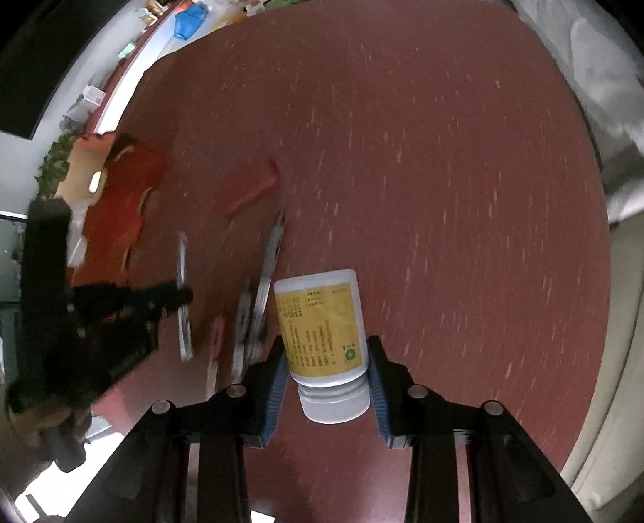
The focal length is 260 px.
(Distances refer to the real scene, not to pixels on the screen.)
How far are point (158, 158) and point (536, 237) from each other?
0.43 metres

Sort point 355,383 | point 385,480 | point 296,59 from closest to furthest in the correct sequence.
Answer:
point 355,383
point 385,480
point 296,59

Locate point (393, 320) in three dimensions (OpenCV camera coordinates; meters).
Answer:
(0.055, 0.046, 0.190)

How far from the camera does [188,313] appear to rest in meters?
0.24

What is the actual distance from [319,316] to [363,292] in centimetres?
11.3

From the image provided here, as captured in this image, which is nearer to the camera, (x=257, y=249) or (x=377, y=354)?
(x=377, y=354)

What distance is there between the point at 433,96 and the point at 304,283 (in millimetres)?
233

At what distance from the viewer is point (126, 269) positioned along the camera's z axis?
274mm

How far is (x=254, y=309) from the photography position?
0.719 ft

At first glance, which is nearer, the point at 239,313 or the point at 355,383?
the point at 355,383

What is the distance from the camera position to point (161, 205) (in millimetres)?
269

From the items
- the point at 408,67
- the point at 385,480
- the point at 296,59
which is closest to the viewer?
the point at 385,480

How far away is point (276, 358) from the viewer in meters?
0.10

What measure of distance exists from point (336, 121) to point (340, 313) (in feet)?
0.66

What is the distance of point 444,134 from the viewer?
0.19m

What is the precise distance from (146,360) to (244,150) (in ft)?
0.92

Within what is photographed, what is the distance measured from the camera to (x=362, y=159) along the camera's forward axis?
21.0cm

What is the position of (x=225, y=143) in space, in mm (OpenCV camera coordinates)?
(-107, -132, 252)

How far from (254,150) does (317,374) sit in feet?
0.74

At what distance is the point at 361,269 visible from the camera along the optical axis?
0.657ft

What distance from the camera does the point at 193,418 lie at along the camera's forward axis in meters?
0.06

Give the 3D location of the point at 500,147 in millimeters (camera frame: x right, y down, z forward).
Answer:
(163, -109, 178)

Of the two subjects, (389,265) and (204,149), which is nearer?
(389,265)
